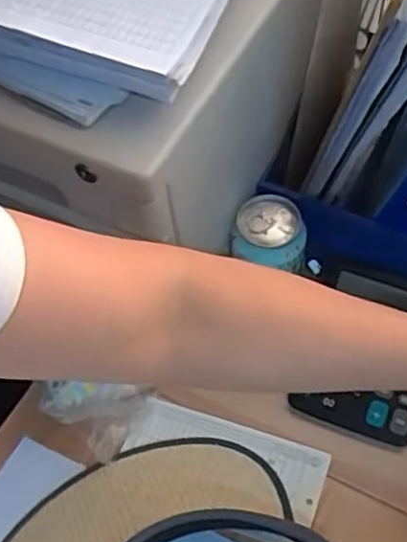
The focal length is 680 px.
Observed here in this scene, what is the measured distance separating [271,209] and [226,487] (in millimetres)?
234

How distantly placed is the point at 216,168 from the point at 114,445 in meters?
0.24

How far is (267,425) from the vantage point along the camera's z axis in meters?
0.60

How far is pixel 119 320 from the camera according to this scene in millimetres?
339

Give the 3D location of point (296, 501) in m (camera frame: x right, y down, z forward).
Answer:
(0.077, 0.193, 0.548)

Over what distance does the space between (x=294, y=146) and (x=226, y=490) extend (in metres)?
0.34

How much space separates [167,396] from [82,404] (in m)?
0.08

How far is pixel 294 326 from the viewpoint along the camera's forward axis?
383 mm

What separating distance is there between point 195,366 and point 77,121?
0.18 metres

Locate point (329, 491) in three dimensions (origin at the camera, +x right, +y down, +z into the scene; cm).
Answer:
(10.7, 18.8, 55.6)

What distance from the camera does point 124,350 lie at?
347 mm

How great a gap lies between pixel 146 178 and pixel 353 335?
15.8 cm

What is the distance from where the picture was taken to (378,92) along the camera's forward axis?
499mm

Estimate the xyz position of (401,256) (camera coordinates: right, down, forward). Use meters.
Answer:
(0.176, -0.012, 0.593)

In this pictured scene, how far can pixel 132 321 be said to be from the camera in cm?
34.4

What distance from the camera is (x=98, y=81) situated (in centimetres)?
45.5

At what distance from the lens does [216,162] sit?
21.00 inches

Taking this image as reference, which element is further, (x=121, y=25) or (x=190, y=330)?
(x=121, y=25)

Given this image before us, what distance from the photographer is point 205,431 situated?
589 millimetres
